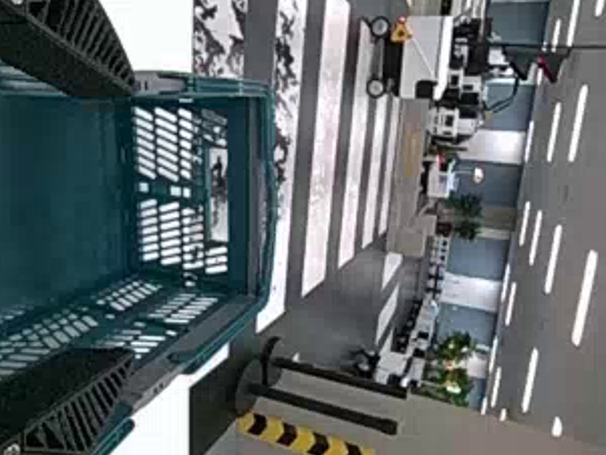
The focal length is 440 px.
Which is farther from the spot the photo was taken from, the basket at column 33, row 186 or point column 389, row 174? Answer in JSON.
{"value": "point column 389, row 174"}
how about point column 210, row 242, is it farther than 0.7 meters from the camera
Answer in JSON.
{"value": false}
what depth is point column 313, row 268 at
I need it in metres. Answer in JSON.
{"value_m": 3.5}
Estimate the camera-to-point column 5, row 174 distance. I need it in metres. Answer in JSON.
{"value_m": 0.3}
